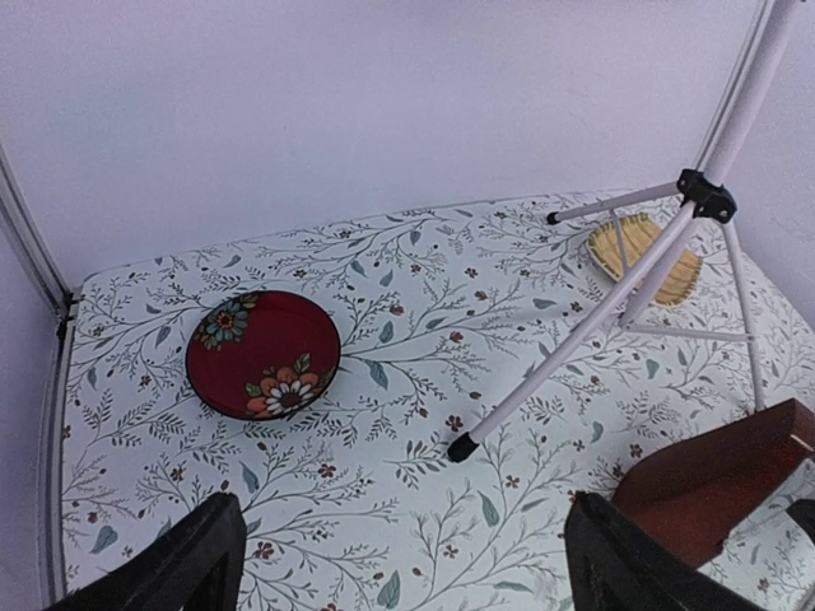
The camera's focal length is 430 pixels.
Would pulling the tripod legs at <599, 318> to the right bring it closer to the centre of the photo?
No
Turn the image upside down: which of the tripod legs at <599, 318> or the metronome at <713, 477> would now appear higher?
The metronome
